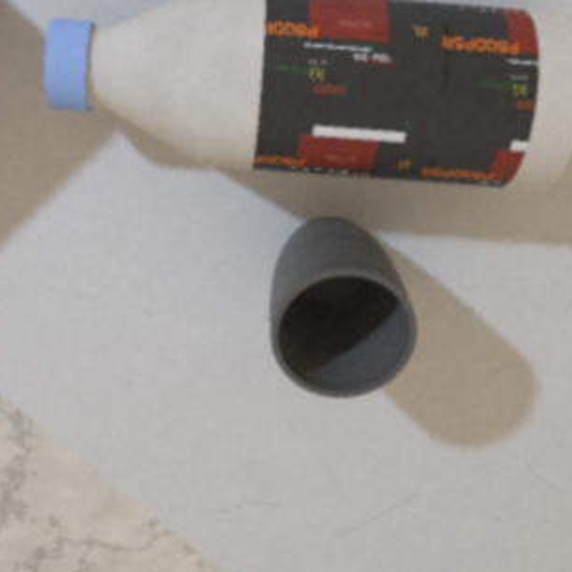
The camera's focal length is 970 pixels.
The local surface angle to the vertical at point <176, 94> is 63°.
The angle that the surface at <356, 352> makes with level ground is 87°.
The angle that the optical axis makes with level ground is 64°.
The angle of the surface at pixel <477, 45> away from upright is 45°.
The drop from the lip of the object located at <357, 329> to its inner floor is 6.1cm.
